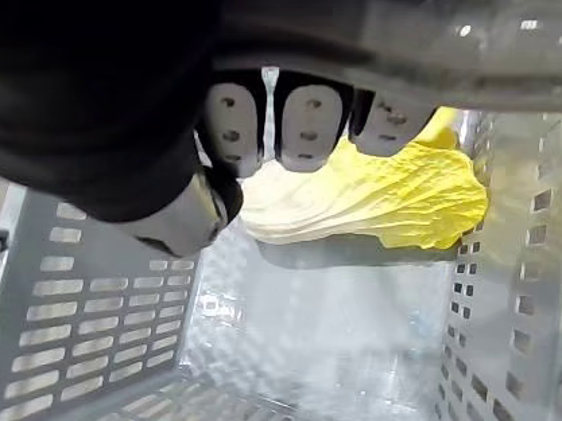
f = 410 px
Note to self: check how much farther the point at (x=318, y=257) is from the camera than the point at (x=12, y=295). Report lengths in centimeters. Round it.
=> 14 cm
how far away is the point at (x=165, y=154) from the camera in this shot
Report lengths in centimeters. Round it.
=> 7 cm
Tell me the distance between the camera and the point at (x=47, y=379). Report lengths in centimeters. Round it.
=> 24 cm
Judge whether the point at (x=380, y=377) lies more than 10 cm away from the camera. True or false?
=> True
Determine whether the point at (x=407, y=347) is positioned at a distance of less than 20 cm from the camera. True or false?
=> False
I'd like to know the distance between the point at (x=318, y=257) and the point at (x=47, y=379). Report lengths in centimeters. Round it.
=> 22 cm
